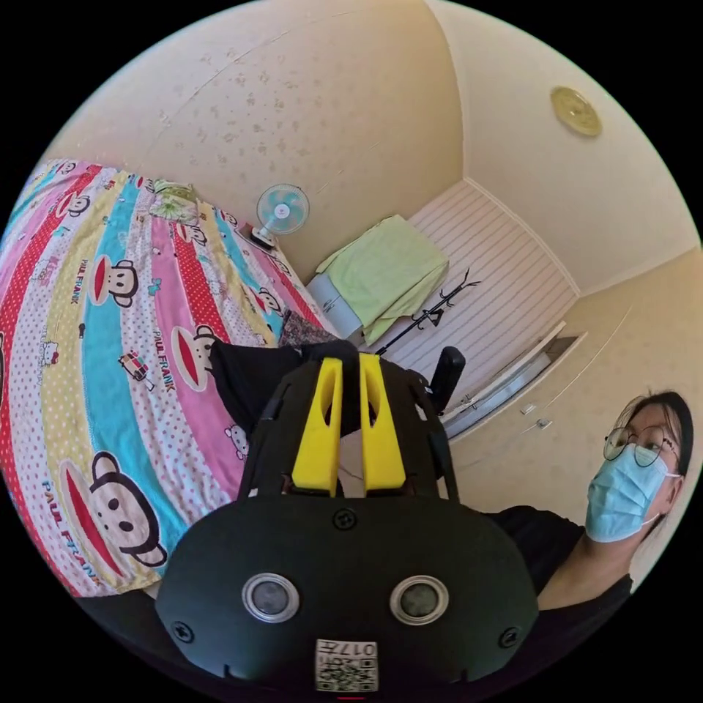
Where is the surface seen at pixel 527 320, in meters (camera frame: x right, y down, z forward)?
(2.387, -0.551, 2.245)

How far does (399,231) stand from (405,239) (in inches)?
5.97

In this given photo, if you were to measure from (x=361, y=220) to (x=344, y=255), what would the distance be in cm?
51.9

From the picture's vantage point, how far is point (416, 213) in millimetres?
2629

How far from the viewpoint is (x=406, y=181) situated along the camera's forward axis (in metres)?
1.995

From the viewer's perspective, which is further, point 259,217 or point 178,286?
point 259,217

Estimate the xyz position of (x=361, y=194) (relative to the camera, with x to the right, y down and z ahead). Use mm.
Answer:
(63, -1875, 1898)

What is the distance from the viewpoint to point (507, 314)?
233.0 centimetres

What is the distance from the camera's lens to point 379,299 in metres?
2.386

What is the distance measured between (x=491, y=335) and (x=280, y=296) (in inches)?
102.23

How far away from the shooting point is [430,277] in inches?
92.10

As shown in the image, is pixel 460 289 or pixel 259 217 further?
pixel 460 289

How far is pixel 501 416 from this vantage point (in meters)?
1.517

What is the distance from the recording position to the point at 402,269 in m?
2.356

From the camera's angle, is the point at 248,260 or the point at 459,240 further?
the point at 459,240

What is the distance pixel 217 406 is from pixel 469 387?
2769 mm

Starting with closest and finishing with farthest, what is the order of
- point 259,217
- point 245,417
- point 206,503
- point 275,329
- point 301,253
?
point 206,503, point 245,417, point 275,329, point 259,217, point 301,253

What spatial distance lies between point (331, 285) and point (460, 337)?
1.830 m

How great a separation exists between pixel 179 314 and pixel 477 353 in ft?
9.664

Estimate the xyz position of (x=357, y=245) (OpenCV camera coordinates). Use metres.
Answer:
(0.025, -1.496, 2.465)

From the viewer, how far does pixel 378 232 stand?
2.427 meters

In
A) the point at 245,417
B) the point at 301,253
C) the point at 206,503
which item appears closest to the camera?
the point at 206,503

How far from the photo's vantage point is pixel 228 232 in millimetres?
1142
